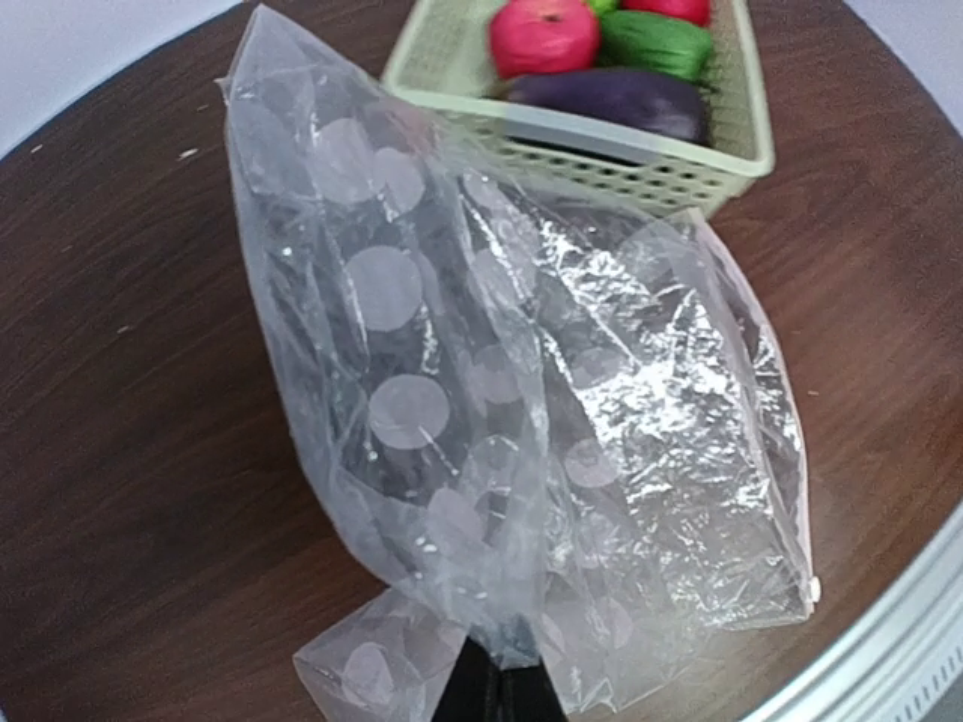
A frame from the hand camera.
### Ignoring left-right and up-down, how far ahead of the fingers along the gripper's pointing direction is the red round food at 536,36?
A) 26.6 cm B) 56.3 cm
A

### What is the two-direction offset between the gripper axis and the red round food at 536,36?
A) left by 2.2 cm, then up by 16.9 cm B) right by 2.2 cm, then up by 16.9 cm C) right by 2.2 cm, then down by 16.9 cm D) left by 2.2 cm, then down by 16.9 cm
B

